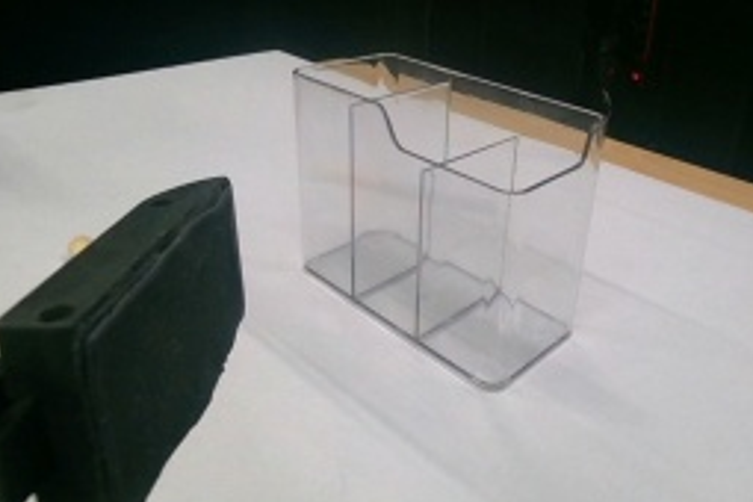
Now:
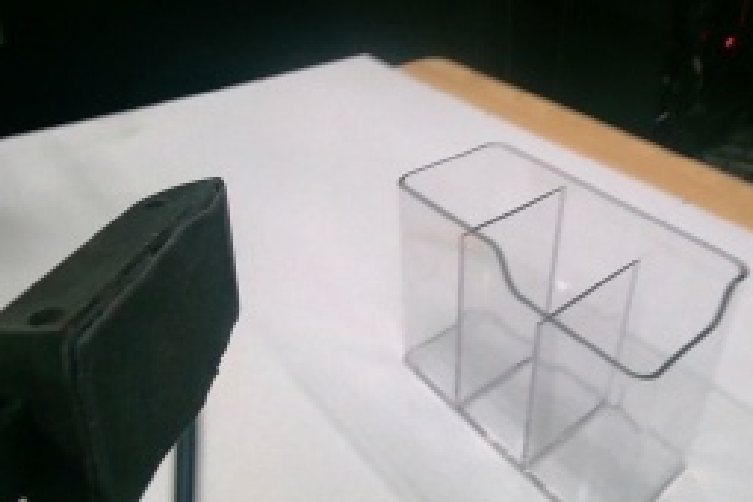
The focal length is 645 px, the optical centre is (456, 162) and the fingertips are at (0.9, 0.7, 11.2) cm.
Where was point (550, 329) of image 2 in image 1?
[433, 173]
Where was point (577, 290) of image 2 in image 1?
[462, 151]
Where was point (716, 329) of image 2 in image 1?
[581, 168]
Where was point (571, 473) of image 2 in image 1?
[462, 343]
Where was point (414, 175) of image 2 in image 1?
[309, 68]
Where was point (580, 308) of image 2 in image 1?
[463, 161]
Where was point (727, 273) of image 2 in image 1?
[592, 124]
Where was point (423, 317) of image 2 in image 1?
[322, 234]
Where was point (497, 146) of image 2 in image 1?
[390, 58]
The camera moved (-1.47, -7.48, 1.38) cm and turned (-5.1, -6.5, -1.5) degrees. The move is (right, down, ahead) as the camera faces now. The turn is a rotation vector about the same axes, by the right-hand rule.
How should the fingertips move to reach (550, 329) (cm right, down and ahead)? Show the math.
Match in image 1: (433, 173)
Lens distortion: small
Corrected for the turn = (433, 173) rotated by (5.1, 6.5, 1.5) degrees = (507, 116)
Disparity in y = 116 - 329 = -213 px
Pixels from centre = 116 - 162 = -46 px
Depth = (focal length * move down - pixels from centre * move ahead) / disparity = (645 * (-7.48) - (-46) * 1.38) / (-213) = (-4824.6 - (-63.48)) / (-213) = -4761.12 / (-213) = 22.4 cm
Right of the camera = (x - centre x) * depth / focal length = (550 - 456) * 22.4 / 645 = 3.3 cm
Down from the camera = (y - centre y) * depth / focal length = (329 - 162) * 22.4 / 645 = 5.8 cm
From the fingertips = (right, down, depth) - fingertips = (3.3, 5.8, 22.4) - (0.9, 0.7, 11.2) = (2.4, 5.1, 11.2) cm
Between the fingers? no
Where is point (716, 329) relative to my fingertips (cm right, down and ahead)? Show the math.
Match in image 1: (581, 168)
Lens distortion: small
Corrected for the turn = (581, 168) rotated by (5.1, 6.5, 1.5) degrees = (660, 114)
Disparity in y = 114 - 329 = -215 px
Pixels from centre = 114 - 162 = -48 px
Depth = (focal length * move down - pixels from centre * move ahead) / disparity = (645 * (-7.48) - (-48) * 1.38) / (-215) = (-4824.6 - (-66.24)) / (-215) = -4758.36 / (-215) = 22.1 cm
Right of the camera = (x - centre x) * depth / focal length = (716 - 456) * 22.1 / 645 = 8.9 cm
Down from the camera = (y - centre y) * depth / focal length = (329 - 162) * 22.1 / 645 = 5.7 cm
From the fingertips = (right, down, depth) - fingertips = (8.9, 5.7, 22.1) - (0.9, 0.7, 11.2) = (8.0, 5.0, 10.9) cm
Between the fingers? no
